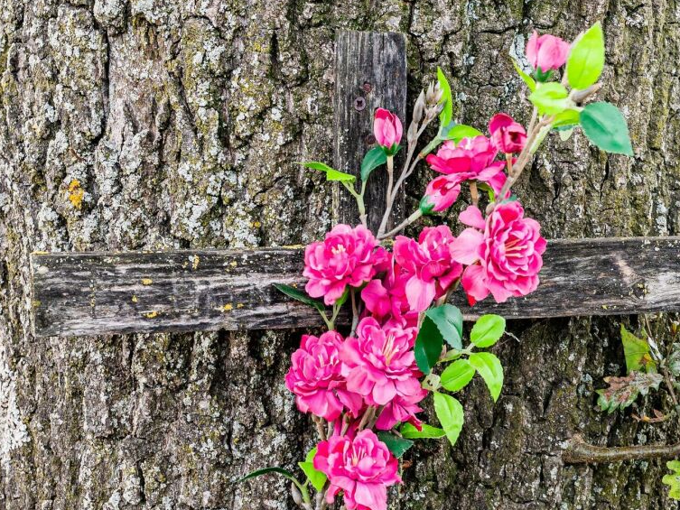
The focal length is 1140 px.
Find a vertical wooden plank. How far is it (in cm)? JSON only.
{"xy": [359, 104], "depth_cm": 88.7}
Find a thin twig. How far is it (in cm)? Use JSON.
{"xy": [624, 451], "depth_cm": 98.7}
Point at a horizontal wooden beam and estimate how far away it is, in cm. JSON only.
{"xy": [265, 307], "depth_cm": 87.8}
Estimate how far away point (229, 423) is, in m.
0.94
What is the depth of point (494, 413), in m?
0.97
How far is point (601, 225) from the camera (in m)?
0.99
